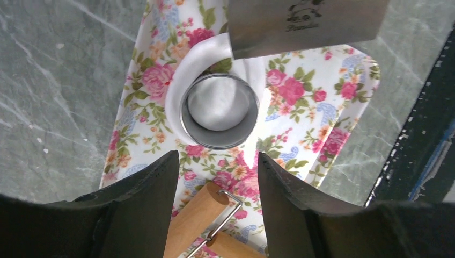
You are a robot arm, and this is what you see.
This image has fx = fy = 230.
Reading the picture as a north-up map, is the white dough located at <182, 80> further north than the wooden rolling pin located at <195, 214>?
yes
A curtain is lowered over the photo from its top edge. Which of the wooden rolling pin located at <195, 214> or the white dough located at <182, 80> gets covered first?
the white dough
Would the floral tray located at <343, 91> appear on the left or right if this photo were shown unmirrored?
right
